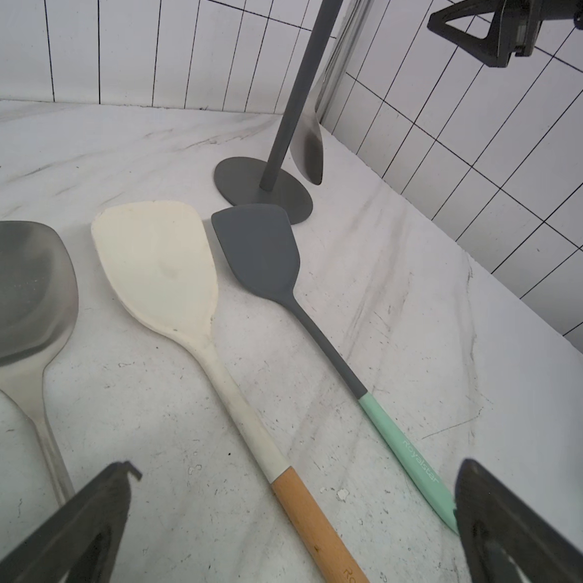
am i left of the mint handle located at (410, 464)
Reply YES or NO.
YES.
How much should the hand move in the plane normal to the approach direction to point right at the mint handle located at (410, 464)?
Right: 4.0 in and down: 5.8 in.
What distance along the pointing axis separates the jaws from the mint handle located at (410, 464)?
4.4 in.
